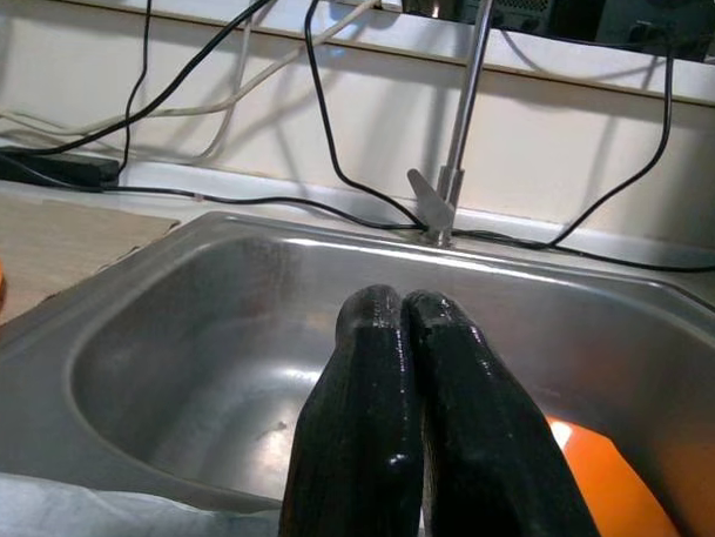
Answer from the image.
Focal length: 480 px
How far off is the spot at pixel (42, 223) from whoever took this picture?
0.431 m
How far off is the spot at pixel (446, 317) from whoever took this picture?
0.080 m
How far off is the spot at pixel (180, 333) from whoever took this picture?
0.410 m
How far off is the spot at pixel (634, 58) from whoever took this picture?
0.513 m
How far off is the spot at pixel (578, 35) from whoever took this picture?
0.571 m
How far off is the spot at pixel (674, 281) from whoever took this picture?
0.556 m
